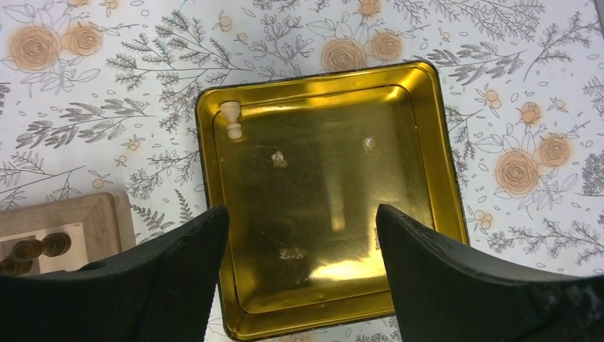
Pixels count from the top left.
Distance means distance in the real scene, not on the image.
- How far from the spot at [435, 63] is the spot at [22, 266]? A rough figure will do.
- 36 centimeters
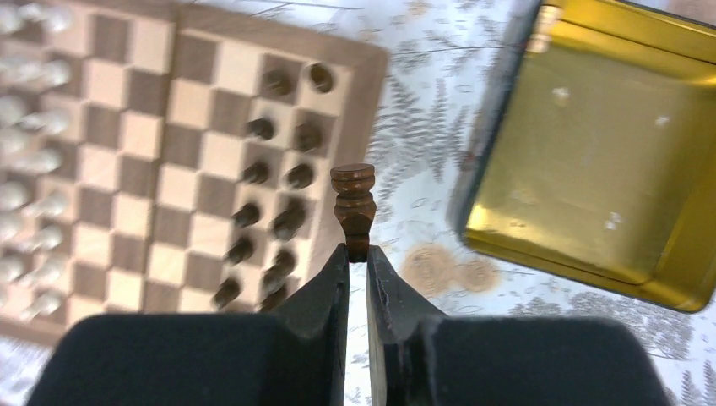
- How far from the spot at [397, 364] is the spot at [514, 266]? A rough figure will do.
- 28 centimeters
